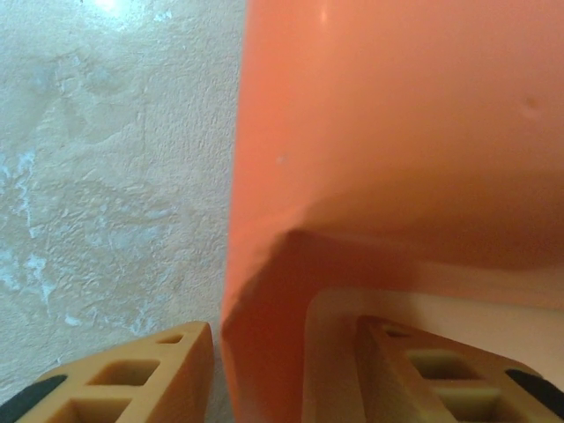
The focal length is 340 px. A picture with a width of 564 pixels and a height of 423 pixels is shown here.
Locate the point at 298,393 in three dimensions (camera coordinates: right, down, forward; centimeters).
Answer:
(0.6, 5.1, 9.5)

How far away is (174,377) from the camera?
65mm

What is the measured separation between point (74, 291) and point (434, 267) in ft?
0.338

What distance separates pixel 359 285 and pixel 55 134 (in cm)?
10.5

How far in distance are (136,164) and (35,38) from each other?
0.057 meters

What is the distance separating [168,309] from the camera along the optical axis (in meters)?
0.099

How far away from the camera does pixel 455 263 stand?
0.090m

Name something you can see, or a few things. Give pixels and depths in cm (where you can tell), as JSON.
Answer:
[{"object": "gift box", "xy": [330, 353], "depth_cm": 9.6}, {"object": "paper", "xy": [388, 132]}]

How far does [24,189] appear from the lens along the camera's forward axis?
0.106 meters

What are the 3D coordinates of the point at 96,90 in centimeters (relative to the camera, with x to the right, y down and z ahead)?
(-5.8, -3.8, 10.9)

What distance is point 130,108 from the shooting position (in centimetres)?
10.7

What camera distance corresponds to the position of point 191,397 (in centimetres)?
7.6

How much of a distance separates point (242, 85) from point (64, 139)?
5.9 cm

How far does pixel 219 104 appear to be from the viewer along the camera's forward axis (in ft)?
0.347

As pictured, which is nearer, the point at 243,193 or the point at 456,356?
the point at 456,356

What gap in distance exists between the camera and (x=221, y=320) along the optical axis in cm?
9.7

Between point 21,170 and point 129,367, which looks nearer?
point 129,367
